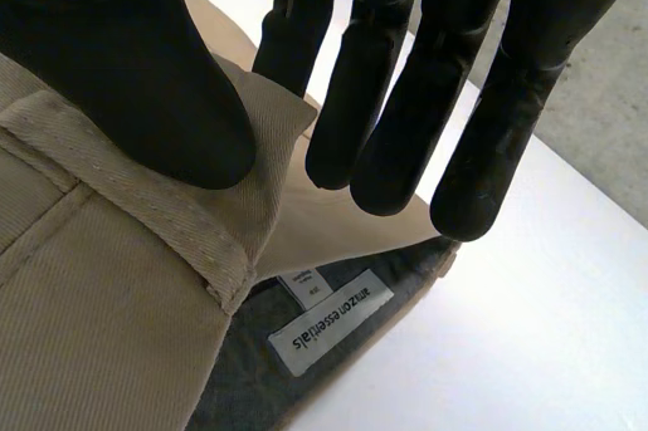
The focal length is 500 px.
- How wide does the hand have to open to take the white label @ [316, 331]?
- Best guess: 0.6 inches.
